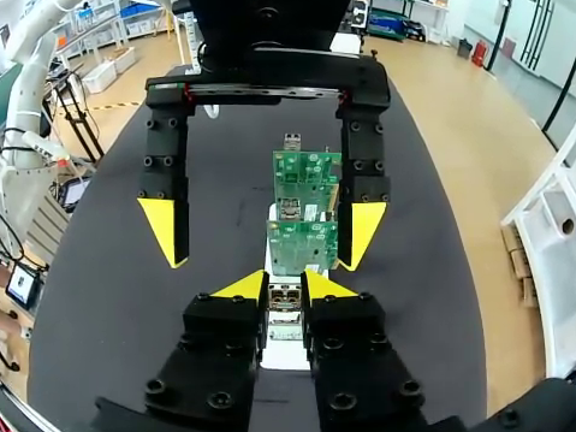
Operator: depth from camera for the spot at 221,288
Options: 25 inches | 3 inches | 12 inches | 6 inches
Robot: 12 inches
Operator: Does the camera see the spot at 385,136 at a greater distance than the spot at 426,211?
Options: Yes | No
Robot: Yes
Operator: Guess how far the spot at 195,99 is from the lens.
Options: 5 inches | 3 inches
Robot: 5 inches
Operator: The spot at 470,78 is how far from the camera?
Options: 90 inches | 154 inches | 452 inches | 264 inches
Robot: 90 inches
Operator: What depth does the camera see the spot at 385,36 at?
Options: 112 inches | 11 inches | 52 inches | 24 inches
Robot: 112 inches
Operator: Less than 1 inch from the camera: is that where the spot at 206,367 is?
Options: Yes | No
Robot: No
